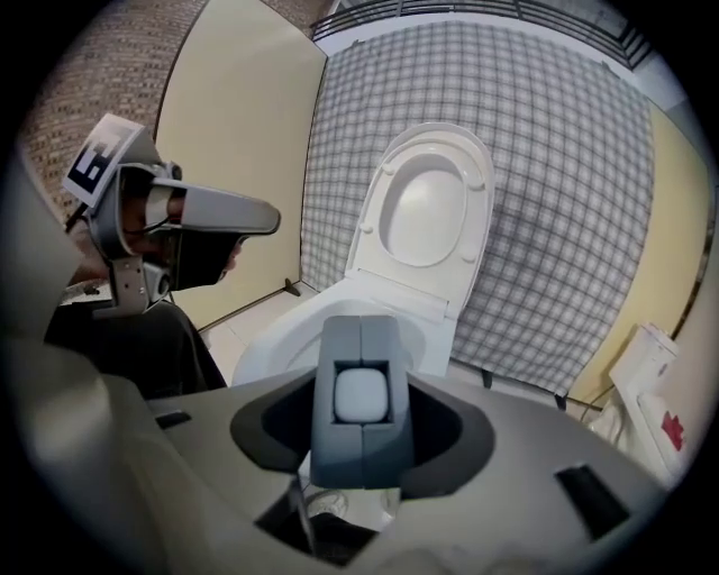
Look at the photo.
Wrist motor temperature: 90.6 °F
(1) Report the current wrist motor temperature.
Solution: 90.6 °F
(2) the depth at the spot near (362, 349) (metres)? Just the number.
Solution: 0.089
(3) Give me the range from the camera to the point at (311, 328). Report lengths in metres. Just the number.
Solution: 0.374
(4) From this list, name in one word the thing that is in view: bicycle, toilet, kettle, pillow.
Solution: Toilet
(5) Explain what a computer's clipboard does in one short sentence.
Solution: It temporarily stores copied or cut data so it can be pasted elsewhere.
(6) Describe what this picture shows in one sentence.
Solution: A fisheye view from a gripper shows a white toilet with its lid raised in a stall with cream side panels and a checked back wall, with part of a person and another device at the left.
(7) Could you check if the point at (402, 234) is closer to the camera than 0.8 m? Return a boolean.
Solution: True
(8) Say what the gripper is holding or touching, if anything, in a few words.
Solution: a grey block-like object
